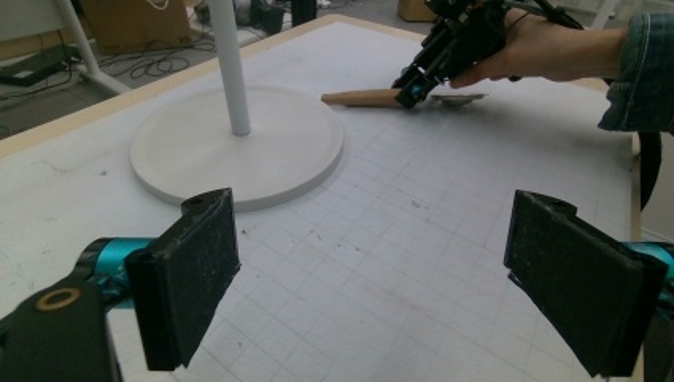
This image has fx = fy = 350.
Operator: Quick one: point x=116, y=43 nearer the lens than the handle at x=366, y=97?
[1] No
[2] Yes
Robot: 1
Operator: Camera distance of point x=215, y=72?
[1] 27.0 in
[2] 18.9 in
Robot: 2
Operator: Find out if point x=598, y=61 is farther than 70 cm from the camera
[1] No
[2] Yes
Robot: 1
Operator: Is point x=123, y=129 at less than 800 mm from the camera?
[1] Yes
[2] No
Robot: 1
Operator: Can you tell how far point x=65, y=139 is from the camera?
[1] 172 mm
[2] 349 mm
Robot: 2
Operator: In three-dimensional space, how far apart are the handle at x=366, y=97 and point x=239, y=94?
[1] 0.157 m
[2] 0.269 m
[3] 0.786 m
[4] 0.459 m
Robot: 1
